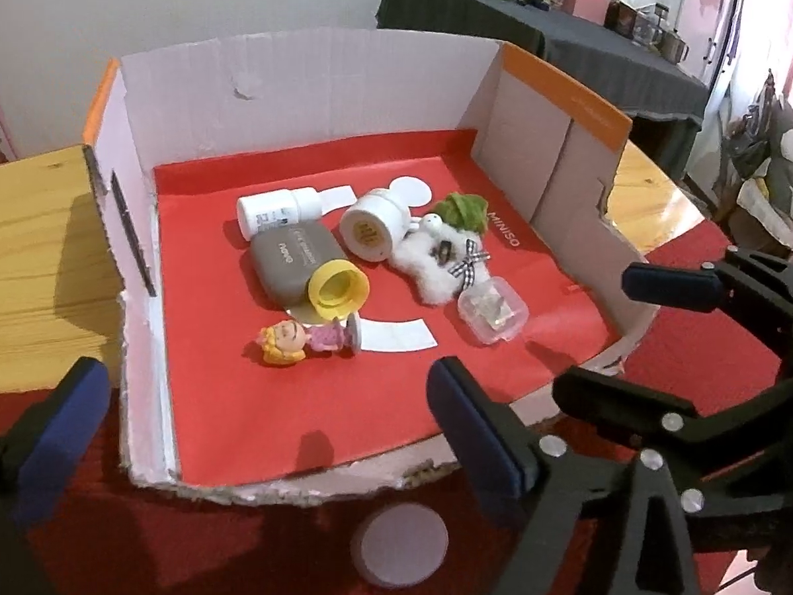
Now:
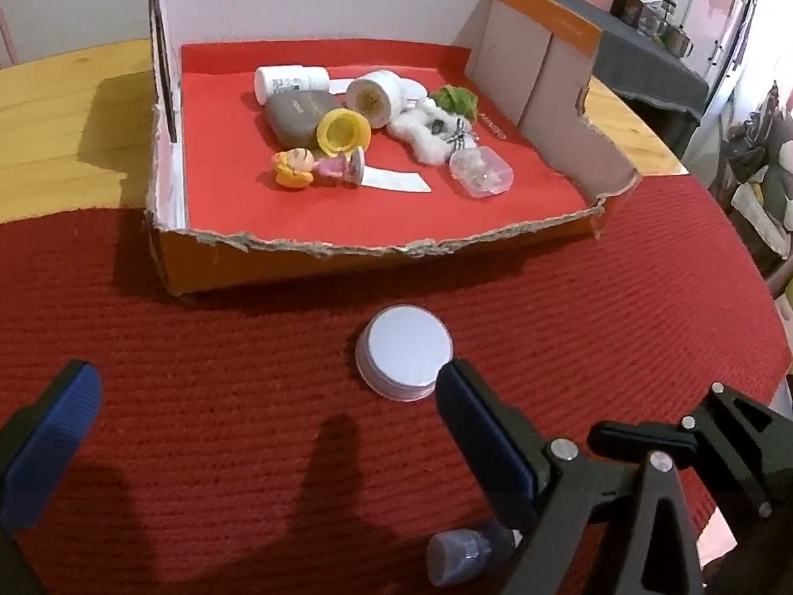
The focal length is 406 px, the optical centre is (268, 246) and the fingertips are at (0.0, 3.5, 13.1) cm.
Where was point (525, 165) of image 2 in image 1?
[540, 282]
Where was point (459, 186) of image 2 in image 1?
[468, 331]
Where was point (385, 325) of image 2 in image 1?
[380, 531]
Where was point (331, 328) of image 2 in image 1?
[324, 529]
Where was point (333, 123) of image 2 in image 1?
[325, 282]
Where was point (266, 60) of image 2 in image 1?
[249, 182]
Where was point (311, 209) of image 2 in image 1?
[305, 393]
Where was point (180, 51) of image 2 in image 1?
[152, 174]
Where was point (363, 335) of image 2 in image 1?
[357, 540]
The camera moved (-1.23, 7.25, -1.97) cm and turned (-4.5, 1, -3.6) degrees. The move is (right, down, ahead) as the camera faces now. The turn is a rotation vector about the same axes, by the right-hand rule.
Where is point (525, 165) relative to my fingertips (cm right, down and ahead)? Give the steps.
Same point in image 1: (540, 282)
Lens distortion: too large to triangulate
Depth ≈ 24.0 cm
Right of the camera ≈ 18.1 cm
Down from the camera ≈ -5.7 cm
Offset = (right, down, depth) - fingertips = (18.1, -5.7, 24.0) - (0.0, 3.5, 13.1) = (18.1, -9.2, 10.9) cm
Between the fingers? no
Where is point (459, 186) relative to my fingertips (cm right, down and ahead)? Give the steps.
Same point in image 1: (468, 331)
Lens distortion: too large to triangulate
Depth ≈ 22.4 cm
Right of the camera ≈ 11.5 cm
Down from the camera ≈ -3.6 cm
Offset = (right, down, depth) - fingertips = (11.5, -3.6, 22.4) - (0.0, 3.5, 13.1) = (11.5, -7.1, 9.3) cm
Between the fingers? no
